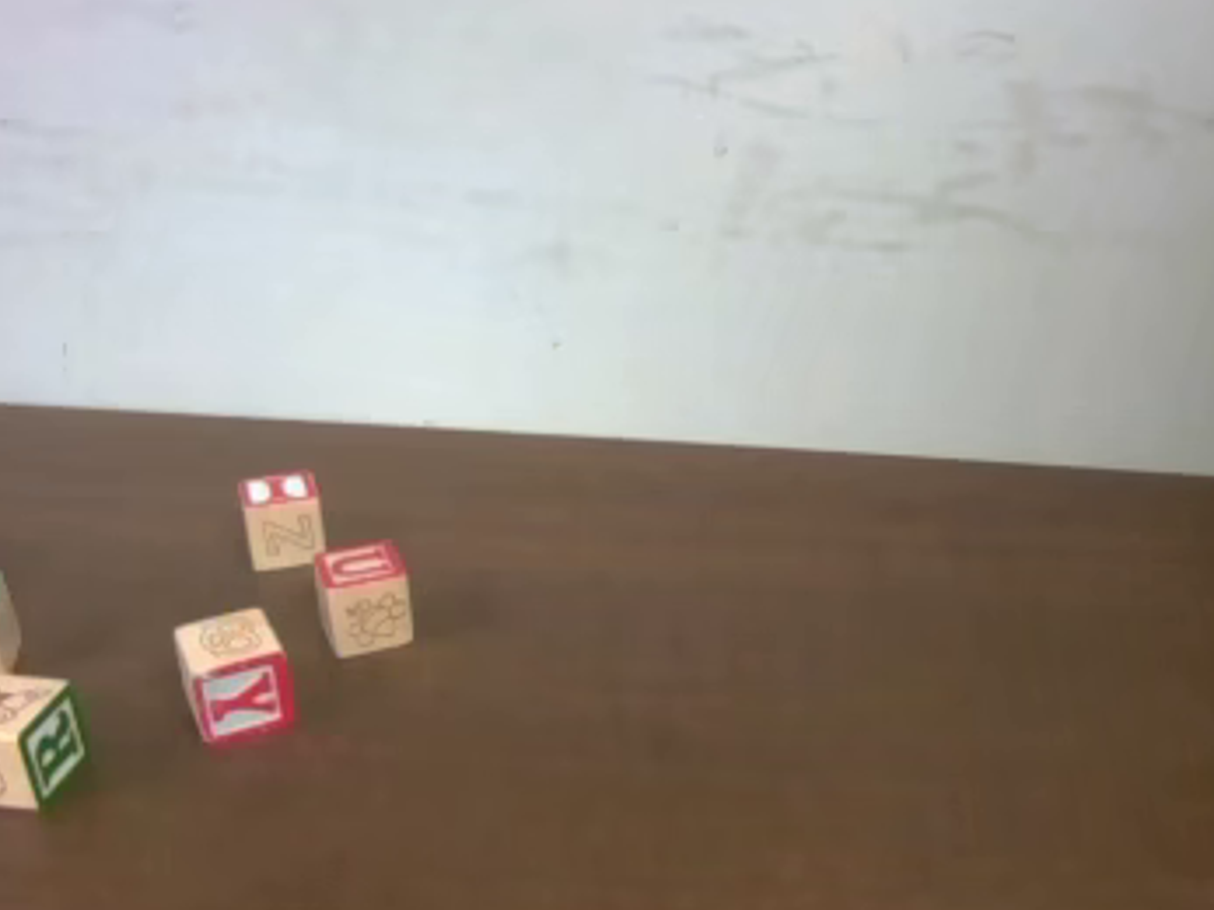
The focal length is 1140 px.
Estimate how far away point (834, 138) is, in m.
0.549
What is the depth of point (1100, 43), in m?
0.528
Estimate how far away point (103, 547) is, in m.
0.490
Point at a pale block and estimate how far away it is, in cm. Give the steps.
Pixel: (1, 736)
Edge pixels: (3, 677), (3, 806)
Size in pixels = 806 − 677 = 129 px
Real size ≈ 3.9 cm
Depth = focal length × real size ÷ size in pixels = 1140 × 3.9 ÷ 129 = 34.5 cm
